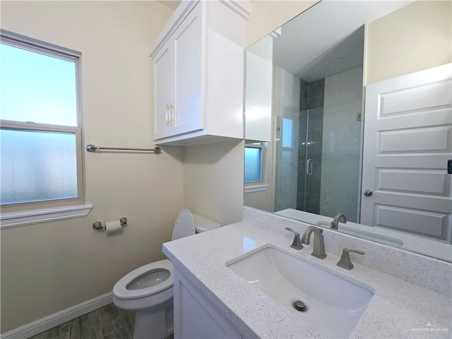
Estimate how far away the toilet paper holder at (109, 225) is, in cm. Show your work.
Opposite edges: (92, 228), (127, 222)
Physical span ~ 29.0 cm
Span in pixels = sqrt((127 - 92)**2 + (228 - 222)**2) = 36 px
Focal length ~ 180 px
Depth = focal length * physical span / span in pixels = 180 * 29.0 / 36 = 145.0 cm
